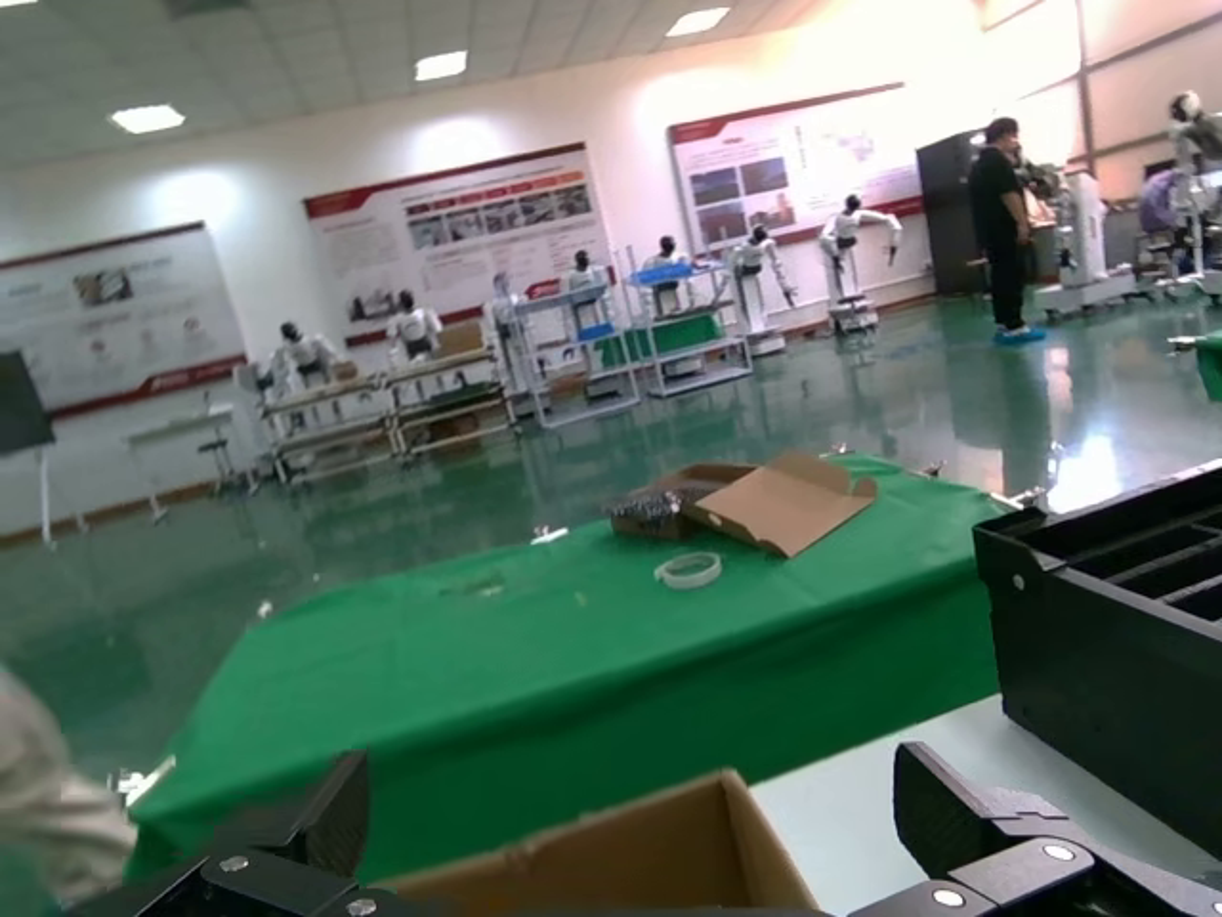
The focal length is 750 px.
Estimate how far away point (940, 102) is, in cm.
781.0
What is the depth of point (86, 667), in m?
3.547
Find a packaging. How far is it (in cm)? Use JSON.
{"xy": [694, 845], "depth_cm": 36.9}
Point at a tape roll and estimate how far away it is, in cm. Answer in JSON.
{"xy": [690, 572], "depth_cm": 107.3}
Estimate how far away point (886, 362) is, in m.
5.871
